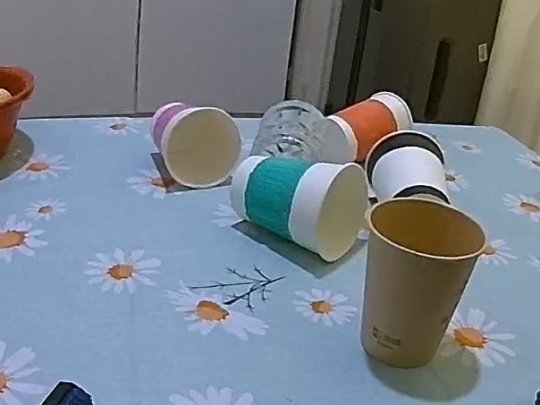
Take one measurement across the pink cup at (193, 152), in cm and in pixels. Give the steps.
Physical size ≈ 7.6 cm
Edges: (189, 189), (200, 106)
Size in pixels = √((200 − 189)² + (189 − 106)²) = 84 px
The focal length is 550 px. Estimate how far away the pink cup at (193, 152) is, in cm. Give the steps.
Distance from the camera = focal length × physical size / size in pixels = 550 × 7.6 / 84 = 49.8 cm
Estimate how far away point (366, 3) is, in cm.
137.7
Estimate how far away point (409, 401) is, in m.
0.30
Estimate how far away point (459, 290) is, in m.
0.30
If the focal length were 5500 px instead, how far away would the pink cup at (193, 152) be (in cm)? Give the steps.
Distance from the camera = focal length × physical size / size in pixels = 5500 × 7.6 / 84 = 497.6 cm
